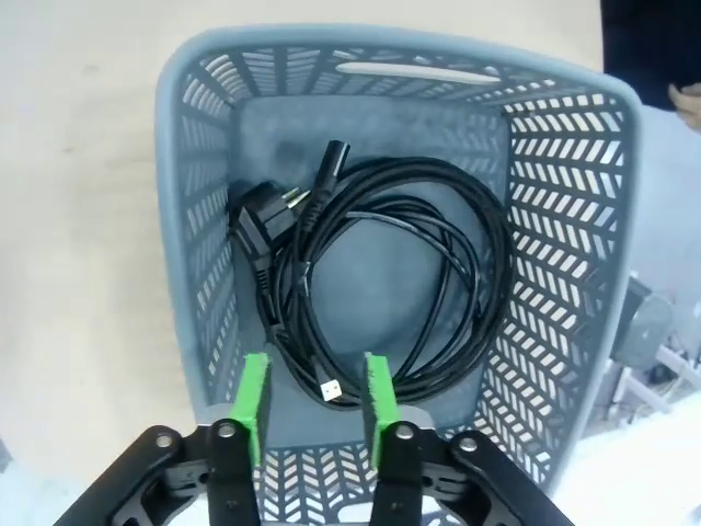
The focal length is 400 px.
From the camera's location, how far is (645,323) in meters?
1.058

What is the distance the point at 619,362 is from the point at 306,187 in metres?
1.285

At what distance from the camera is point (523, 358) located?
0.276 meters

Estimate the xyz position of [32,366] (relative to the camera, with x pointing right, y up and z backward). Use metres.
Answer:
(-0.278, -0.082, -0.260)

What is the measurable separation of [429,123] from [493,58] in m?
0.122

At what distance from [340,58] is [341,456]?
0.974ft

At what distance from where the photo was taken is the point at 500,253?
274 millimetres

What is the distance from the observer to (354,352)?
304 mm

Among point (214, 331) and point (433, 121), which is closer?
point (214, 331)

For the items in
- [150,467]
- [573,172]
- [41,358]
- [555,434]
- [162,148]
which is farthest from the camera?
[41,358]

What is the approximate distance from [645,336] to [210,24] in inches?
56.97

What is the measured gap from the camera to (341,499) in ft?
0.896

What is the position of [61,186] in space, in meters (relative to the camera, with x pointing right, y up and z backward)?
(-0.206, 0.061, -0.226)

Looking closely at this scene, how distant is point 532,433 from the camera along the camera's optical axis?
0.261m

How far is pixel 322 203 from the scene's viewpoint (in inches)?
9.22

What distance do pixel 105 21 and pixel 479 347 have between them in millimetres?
356

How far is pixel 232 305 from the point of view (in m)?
0.254

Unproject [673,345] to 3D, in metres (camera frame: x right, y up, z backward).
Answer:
(1.811, -0.413, -1.681)

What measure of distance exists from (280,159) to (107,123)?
125 millimetres

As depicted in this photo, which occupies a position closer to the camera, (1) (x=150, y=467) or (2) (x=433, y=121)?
(1) (x=150, y=467)

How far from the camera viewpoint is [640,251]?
1.416 metres

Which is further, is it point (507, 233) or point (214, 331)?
point (507, 233)

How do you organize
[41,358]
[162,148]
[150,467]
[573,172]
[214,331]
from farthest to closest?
[41,358] > [573,172] > [214,331] > [162,148] > [150,467]
